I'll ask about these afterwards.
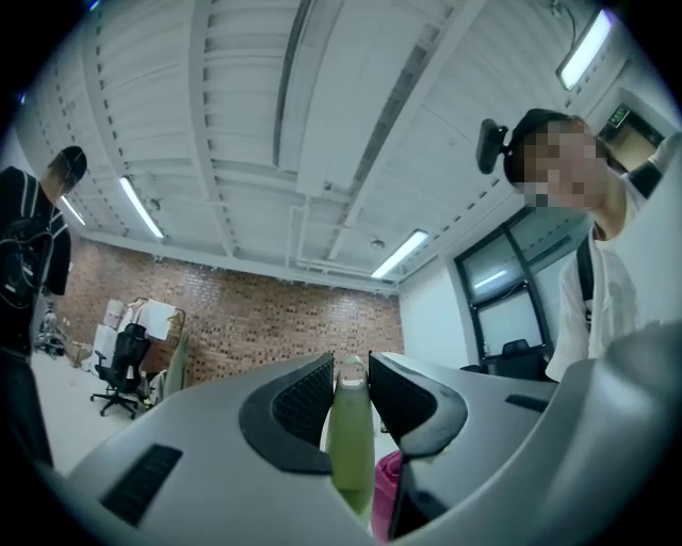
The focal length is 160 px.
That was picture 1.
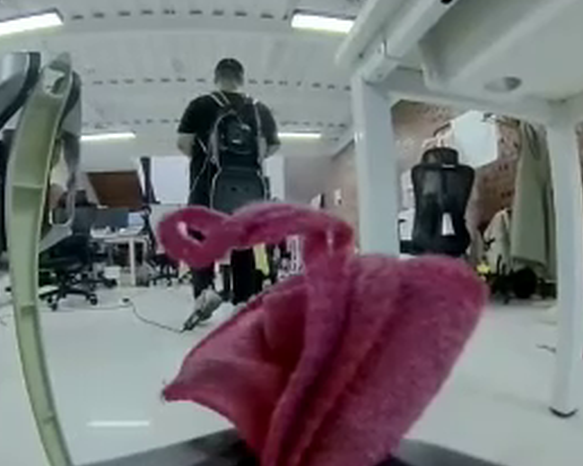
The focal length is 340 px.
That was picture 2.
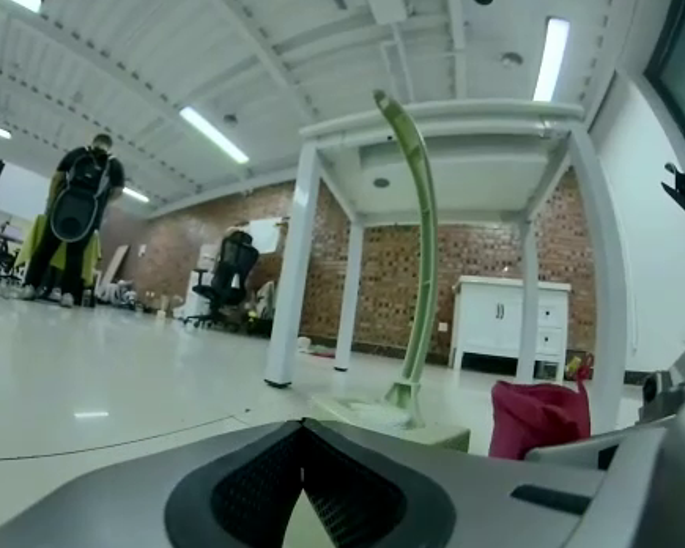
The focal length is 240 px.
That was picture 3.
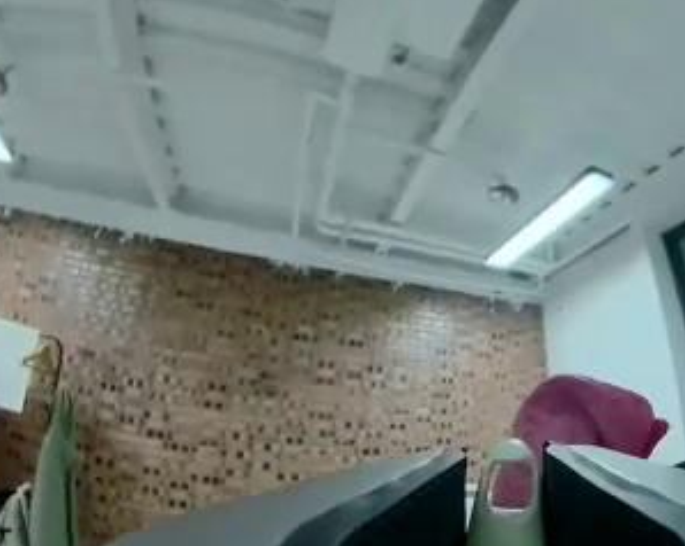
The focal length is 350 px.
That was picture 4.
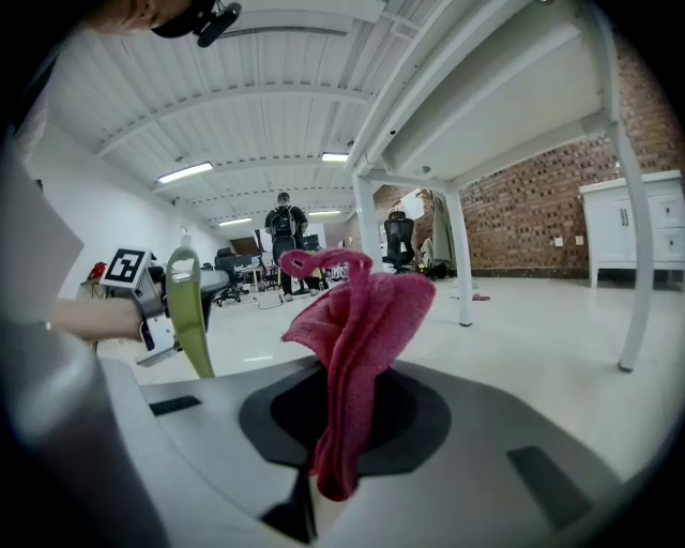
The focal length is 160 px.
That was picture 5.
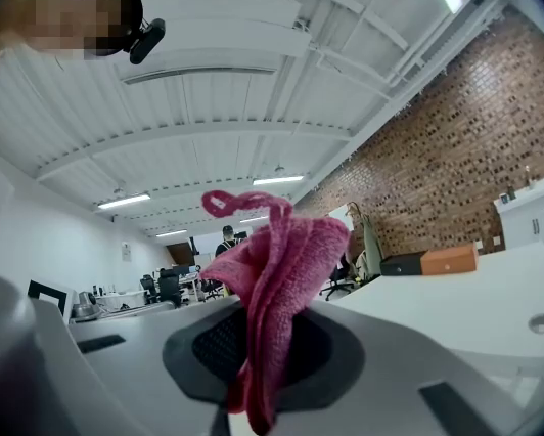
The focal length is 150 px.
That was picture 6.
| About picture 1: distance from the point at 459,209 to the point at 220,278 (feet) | 13.0 |
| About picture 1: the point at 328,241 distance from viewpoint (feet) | 8.5 |
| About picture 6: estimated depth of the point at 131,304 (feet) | 9.8 |
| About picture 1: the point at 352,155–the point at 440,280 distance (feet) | 7.3 |
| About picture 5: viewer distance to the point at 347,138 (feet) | 8.7 |
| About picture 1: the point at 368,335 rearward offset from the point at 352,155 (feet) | 5.6 |
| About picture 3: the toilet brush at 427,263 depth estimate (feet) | 0.7 |
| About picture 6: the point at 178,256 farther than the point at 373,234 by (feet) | 12.5 |
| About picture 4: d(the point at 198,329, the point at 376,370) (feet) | 4.3 |
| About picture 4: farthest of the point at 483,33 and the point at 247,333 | point at 247,333 |
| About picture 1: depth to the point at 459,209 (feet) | 6.3 |
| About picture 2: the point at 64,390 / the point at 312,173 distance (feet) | 19.4 |
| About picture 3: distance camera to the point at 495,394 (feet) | 0.5 |
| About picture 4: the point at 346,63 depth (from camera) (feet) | 4.5 |
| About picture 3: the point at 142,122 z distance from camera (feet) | 8.8 |
